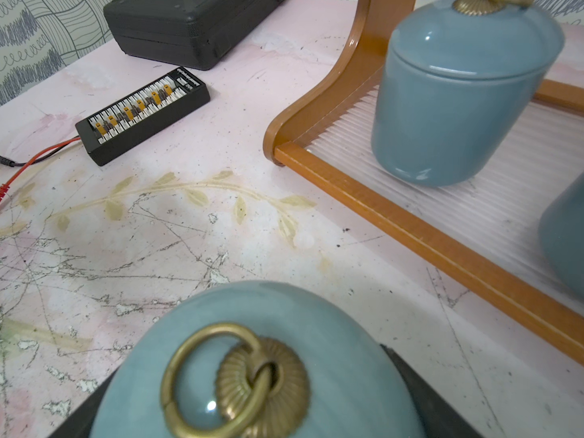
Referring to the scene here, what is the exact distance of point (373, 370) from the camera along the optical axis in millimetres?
69

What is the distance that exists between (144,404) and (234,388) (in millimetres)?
22

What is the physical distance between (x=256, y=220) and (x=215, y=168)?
0.238 ft

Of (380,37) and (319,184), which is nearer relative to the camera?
(319,184)

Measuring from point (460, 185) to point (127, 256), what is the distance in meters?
0.26

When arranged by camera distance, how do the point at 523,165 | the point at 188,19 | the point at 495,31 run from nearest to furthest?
the point at 495,31 → the point at 523,165 → the point at 188,19

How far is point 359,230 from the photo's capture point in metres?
0.20

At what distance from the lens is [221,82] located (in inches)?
12.76

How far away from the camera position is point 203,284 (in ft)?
0.60

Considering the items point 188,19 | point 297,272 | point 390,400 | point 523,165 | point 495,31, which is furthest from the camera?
point 188,19

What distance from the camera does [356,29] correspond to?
0.735ft

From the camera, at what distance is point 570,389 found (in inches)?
5.84

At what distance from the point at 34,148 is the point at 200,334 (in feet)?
1.25

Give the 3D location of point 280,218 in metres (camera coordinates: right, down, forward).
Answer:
(-0.010, -0.001, 0.210)

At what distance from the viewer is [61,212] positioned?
0.749 feet

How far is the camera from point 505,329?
163mm

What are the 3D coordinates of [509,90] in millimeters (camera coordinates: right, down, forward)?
(99, -55, 138)

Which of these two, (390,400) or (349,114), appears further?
(349,114)

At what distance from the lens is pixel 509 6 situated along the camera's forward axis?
0.14 m

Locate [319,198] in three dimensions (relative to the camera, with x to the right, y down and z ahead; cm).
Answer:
(2.0, -1.5, 21.8)

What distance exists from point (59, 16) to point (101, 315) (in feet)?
1.68

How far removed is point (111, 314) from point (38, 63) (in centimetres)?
48.8

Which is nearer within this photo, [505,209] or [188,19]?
[505,209]
